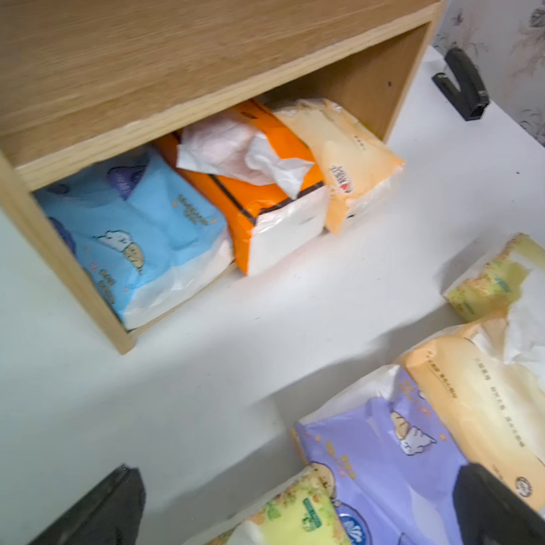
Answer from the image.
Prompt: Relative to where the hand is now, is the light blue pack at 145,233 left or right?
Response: Left, that's it.

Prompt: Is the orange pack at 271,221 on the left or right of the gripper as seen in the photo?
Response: Going by the photo, left.

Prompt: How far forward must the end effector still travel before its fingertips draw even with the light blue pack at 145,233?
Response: About 0.170 m along the axis.

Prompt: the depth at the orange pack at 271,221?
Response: I'd say 0.246 m.

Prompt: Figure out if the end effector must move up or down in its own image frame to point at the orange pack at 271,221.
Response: Move the hand up.

